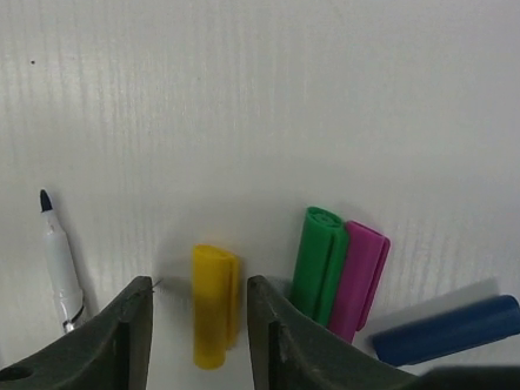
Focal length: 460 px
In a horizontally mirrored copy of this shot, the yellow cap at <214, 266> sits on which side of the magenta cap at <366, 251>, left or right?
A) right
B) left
A)
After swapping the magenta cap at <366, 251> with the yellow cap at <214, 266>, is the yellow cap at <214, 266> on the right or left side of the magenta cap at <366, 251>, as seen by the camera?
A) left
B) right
B)
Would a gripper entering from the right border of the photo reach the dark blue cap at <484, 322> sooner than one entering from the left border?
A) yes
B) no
A)
